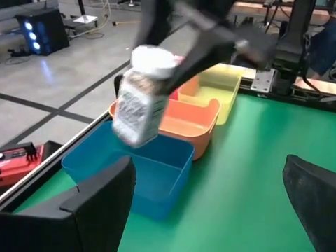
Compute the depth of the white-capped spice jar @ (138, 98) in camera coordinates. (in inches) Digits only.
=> 9.4
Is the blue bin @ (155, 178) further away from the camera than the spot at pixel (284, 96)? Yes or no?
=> no
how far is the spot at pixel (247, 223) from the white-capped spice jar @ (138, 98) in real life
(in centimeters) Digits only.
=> 25.3
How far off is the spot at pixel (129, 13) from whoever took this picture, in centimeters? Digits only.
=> 480.8
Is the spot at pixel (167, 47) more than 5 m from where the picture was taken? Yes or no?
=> no
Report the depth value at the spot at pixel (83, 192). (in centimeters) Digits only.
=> 7.1
